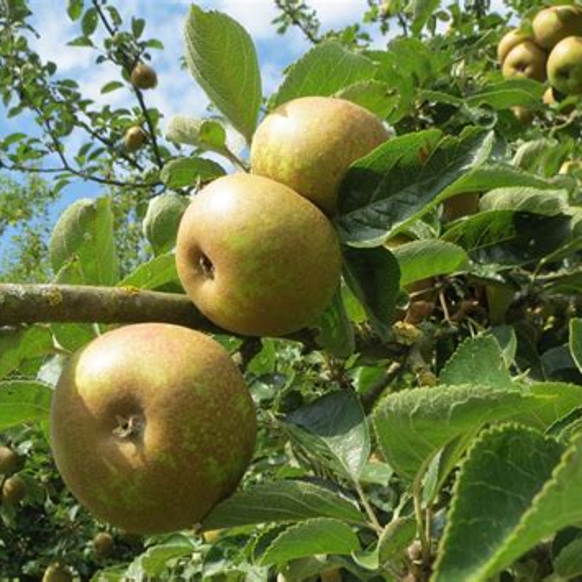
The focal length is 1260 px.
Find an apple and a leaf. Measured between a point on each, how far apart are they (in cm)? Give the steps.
Apple: at (151, 427), depth: about 45.1 cm
Leaf: at (459, 417), depth: about 41.2 cm
Gap in the image plane: about 10.4 cm
Depth gap = 45.1 - 41.2 = 3.9 cm
Distance = sqrt(gap in the image plane^2 + depth gap^2) = sqrt(10.4^2 + 3.9^2) = 11.1 cm
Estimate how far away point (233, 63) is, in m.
0.567
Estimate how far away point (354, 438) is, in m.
0.532
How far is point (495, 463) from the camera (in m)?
0.339
